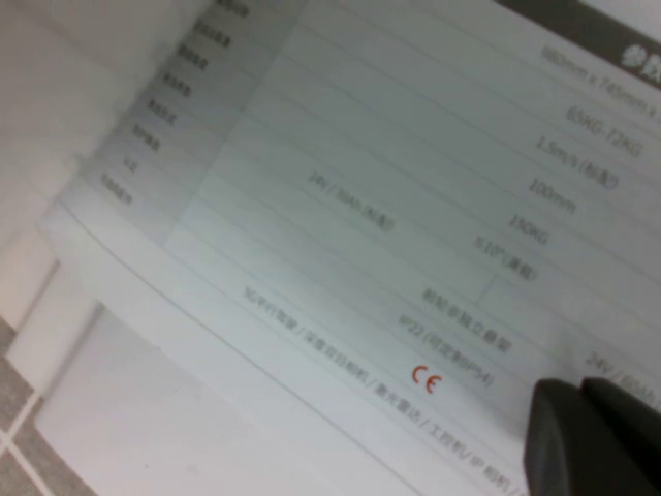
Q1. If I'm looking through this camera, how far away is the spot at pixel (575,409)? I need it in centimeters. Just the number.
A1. 10.3

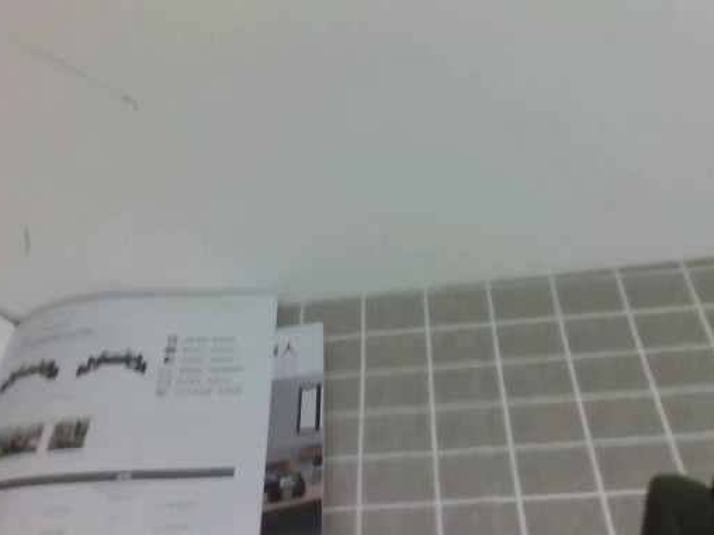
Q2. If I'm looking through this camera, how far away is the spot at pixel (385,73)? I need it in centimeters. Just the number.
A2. 53.1

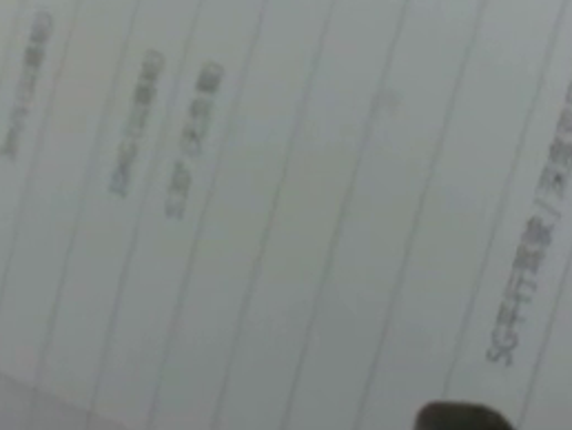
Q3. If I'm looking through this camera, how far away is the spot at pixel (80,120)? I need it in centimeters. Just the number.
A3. 15.9

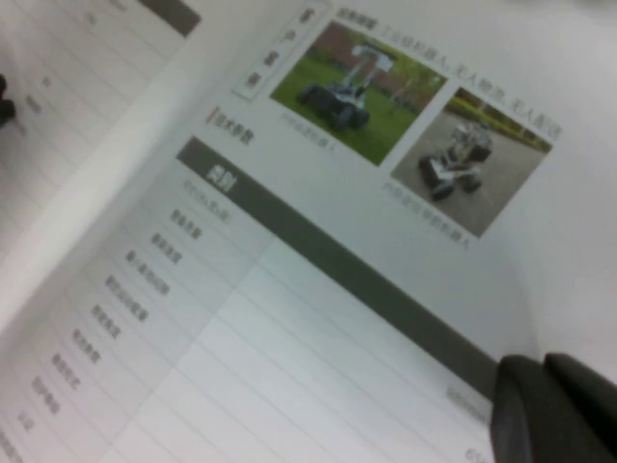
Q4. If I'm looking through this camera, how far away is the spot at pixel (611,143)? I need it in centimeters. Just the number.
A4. 14.2

